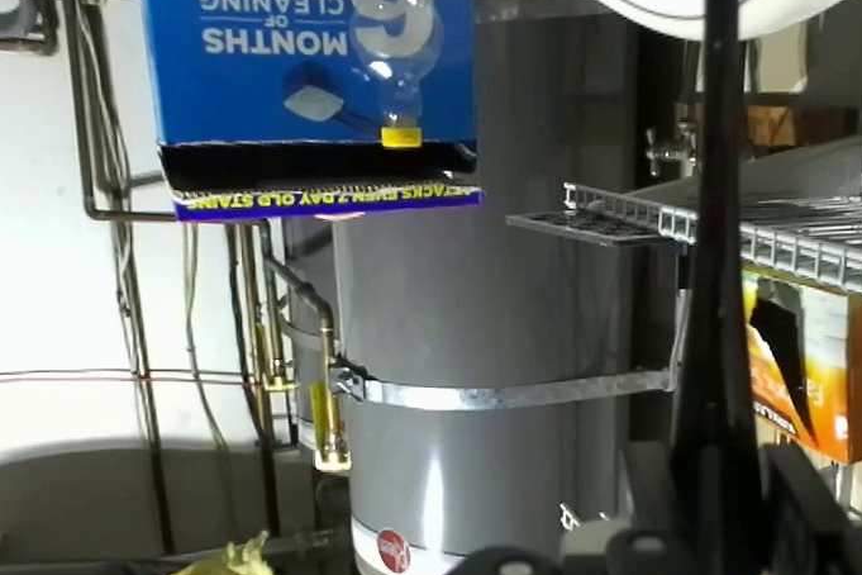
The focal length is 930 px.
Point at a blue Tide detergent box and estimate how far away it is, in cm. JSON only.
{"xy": [306, 13], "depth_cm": 84.3}
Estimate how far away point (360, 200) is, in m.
0.896
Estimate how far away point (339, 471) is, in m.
1.714
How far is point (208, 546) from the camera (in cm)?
251.3
